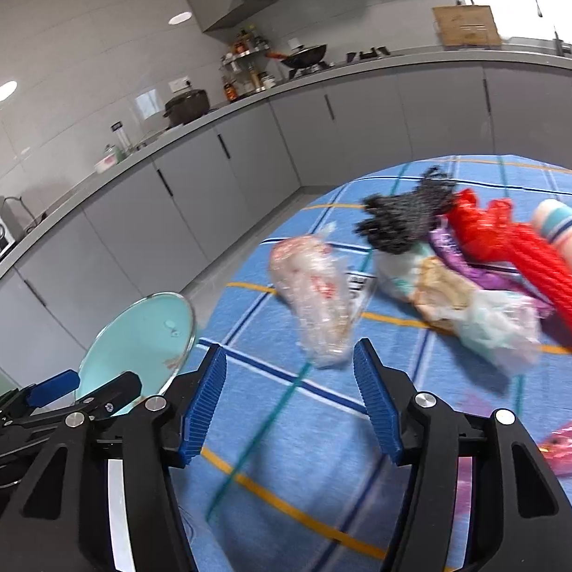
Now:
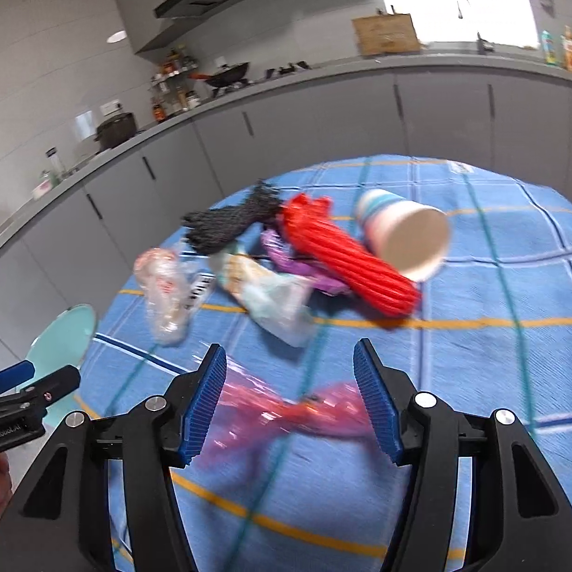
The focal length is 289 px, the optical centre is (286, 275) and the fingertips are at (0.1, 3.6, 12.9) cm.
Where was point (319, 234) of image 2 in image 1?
[530, 246]
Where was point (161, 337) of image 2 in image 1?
[318, 356]
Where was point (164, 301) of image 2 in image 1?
[325, 308]
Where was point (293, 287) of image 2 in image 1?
[529, 310]
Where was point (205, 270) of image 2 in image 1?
[354, 268]
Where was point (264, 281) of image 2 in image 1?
[489, 298]
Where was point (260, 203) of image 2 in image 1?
[438, 195]
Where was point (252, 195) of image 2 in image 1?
[422, 184]
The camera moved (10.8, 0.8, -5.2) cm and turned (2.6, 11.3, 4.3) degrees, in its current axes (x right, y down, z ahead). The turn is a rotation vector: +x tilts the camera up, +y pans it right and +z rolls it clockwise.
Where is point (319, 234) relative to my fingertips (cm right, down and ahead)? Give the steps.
In image 1: (530, 246)
Lens distortion: too large to triangulate
Estimated depth ≈ 22.8 cm
Right of the camera = (x - centre x) × depth / focal length = (319 - 286) × 22.8 / 289 = 2.6 cm
Down from the camera = (y - centre y) × depth / focal length = (234 - 275) × 22.8 / 289 = -3.2 cm
From the fingertips = (right, down, depth) - fingertips = (2.6, -3.2, 22.8) - (0.1, 3.6, 12.9) = (2.5, -6.8, 9.9) cm
Between the fingers? no
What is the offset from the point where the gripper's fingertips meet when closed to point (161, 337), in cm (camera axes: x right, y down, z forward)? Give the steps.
In image 1: (318, 356)
Lens distortion: too large to triangulate
Estimated depth ≈ 24.7 cm
Right of the camera ≈ -11.7 cm
Down from the camera ≈ 5.8 cm
From the fingertips = (right, down, depth) - fingertips = (-11.7, 5.8, 24.7) - (0.1, 3.6, 12.9) = (-11.8, 2.2, 11.8) cm
Between the fingers? no
